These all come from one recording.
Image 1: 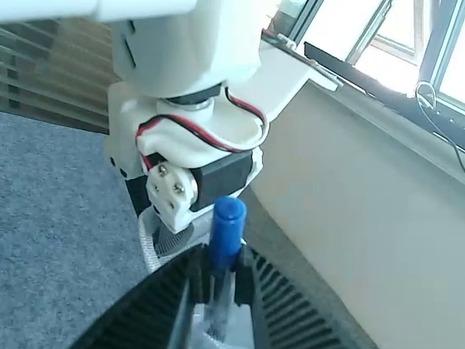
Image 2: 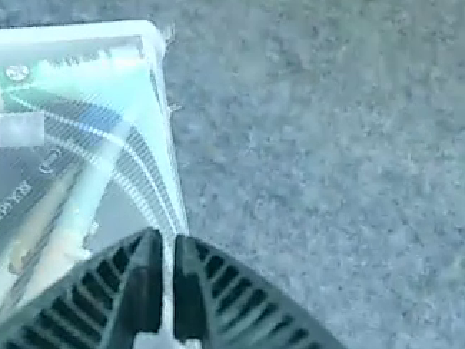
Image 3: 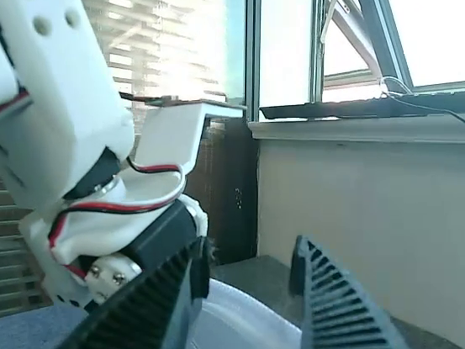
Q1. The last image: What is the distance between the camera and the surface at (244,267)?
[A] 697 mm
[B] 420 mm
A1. A

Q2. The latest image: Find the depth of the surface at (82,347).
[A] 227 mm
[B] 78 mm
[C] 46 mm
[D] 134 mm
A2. B

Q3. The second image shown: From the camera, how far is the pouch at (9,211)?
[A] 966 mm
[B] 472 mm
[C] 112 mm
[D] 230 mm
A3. D

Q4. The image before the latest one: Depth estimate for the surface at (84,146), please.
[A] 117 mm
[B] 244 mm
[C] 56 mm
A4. B

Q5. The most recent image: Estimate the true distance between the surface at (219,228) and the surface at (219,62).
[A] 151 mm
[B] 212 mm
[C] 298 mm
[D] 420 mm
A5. C

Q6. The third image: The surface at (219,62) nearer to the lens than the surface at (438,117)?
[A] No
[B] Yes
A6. A

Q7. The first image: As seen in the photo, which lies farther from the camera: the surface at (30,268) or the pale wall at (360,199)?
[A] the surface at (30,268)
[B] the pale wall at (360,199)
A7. B

